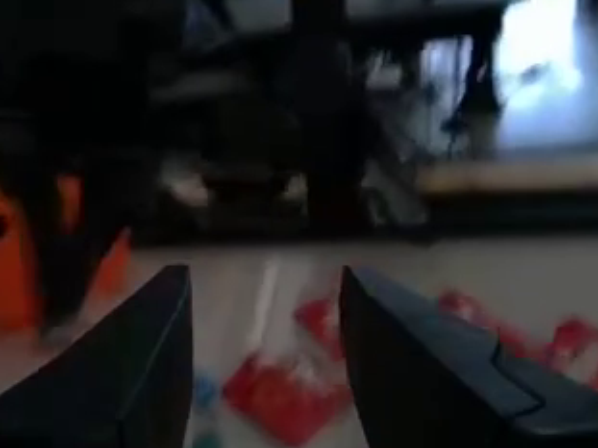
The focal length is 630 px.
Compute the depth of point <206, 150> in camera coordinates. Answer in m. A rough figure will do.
0.26 metres
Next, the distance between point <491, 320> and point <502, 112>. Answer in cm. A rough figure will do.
306 centimetres
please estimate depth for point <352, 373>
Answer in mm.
103 millimetres
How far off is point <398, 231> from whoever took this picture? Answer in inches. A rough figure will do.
24 inches
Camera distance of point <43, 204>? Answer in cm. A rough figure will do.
24 centimetres
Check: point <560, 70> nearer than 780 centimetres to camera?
Yes
